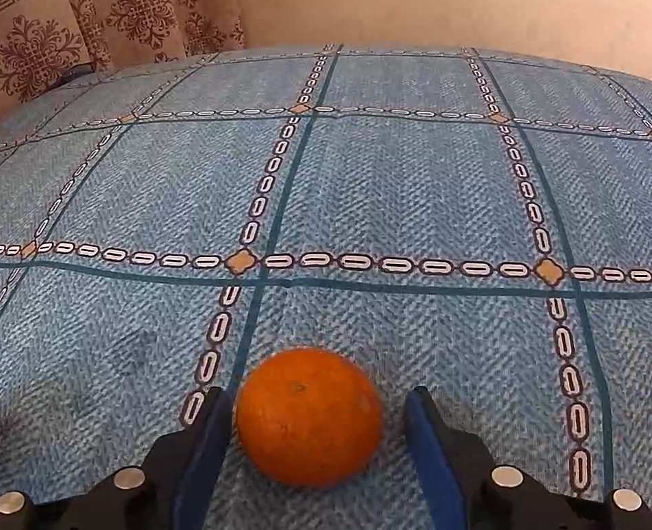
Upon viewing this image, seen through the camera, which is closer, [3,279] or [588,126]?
[3,279]

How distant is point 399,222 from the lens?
0.586 ft

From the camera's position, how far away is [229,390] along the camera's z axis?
0.133m

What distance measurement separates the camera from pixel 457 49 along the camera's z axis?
1.124 ft

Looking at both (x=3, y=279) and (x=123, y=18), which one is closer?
(x=3, y=279)

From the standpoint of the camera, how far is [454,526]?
67 millimetres

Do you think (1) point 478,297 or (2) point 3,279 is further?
(2) point 3,279

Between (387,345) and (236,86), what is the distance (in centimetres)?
24.5

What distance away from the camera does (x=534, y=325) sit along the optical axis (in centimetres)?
13.8

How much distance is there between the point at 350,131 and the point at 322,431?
0.590 feet

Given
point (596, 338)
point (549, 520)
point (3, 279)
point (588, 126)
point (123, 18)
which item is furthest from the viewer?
point (123, 18)

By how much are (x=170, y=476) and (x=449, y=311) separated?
4.28 inches

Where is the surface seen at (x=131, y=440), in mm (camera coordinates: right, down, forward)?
(-65, 58, 122)

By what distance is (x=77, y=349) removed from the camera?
0.145m

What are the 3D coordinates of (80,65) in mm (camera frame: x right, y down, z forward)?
(-310, -263, 429)

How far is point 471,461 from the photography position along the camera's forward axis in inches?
3.12

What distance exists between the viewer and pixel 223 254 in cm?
17.5

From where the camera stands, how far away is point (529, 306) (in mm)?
144

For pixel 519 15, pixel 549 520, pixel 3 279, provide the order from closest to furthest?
pixel 549 520 < pixel 3 279 < pixel 519 15

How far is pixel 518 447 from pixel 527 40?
984 mm

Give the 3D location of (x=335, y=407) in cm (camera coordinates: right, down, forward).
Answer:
(0.3, 3.5, 9.9)

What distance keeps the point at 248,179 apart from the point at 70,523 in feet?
0.576

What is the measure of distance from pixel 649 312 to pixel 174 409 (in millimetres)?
185
